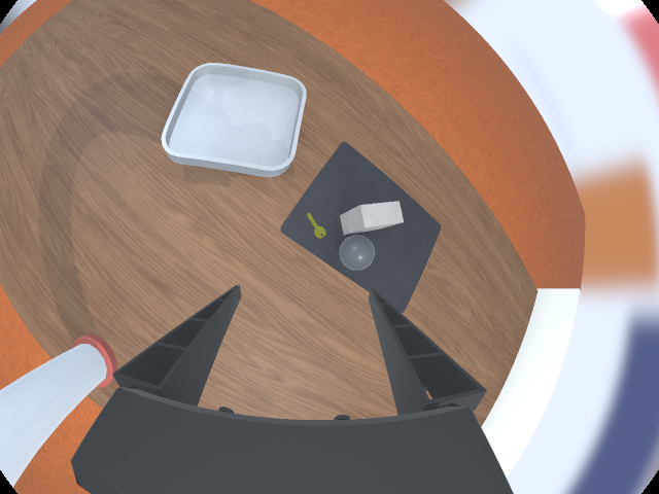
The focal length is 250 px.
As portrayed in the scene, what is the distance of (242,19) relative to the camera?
0.384m

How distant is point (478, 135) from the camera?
1728 millimetres

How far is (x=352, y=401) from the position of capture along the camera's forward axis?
0.401 m

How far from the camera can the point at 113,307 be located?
27.6cm

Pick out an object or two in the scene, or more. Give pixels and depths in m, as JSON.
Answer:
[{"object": "tray", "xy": [236, 119], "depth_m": 0.368}, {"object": "key", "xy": [317, 228], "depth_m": 0.401}, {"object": "box", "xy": [371, 217], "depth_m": 0.352}, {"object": "ball", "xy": [356, 252], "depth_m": 0.366}]

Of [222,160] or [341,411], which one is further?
[341,411]

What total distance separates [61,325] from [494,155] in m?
2.685

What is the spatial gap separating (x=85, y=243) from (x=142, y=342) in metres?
0.188

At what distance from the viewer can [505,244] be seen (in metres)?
0.607

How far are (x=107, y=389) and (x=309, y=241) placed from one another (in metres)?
0.452

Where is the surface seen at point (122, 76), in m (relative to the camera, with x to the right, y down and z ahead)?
(-0.418, -0.343, 0.286)

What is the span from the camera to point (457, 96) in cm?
170.3

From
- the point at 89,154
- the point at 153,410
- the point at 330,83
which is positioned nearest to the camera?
the point at 153,410

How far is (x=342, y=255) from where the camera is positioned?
38.0 cm

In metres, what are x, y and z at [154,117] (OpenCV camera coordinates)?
(-0.306, -0.227, 0.317)

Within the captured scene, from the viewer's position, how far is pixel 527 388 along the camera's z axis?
0.504 m

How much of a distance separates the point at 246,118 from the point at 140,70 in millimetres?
279

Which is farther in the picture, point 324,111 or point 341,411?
point 324,111
